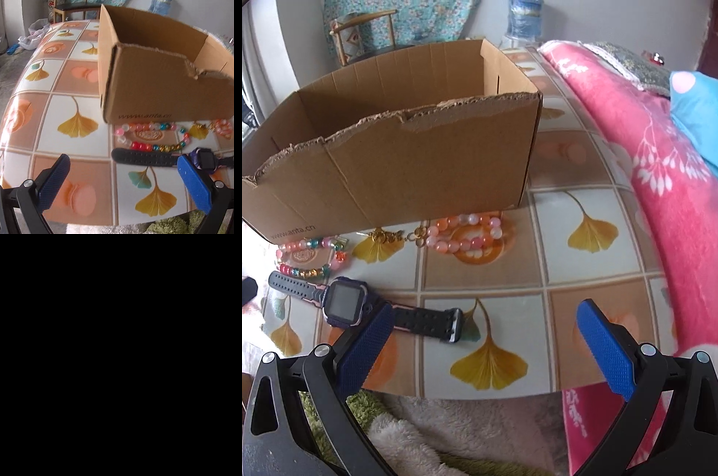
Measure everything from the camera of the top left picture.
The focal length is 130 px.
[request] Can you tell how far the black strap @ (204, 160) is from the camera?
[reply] ~15.1 cm
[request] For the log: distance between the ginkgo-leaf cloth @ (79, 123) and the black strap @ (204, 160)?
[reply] ~18.1 cm
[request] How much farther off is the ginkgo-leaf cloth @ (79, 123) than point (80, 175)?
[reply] ~3.6 cm
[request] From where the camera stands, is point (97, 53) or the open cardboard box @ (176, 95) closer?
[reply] the open cardboard box @ (176, 95)
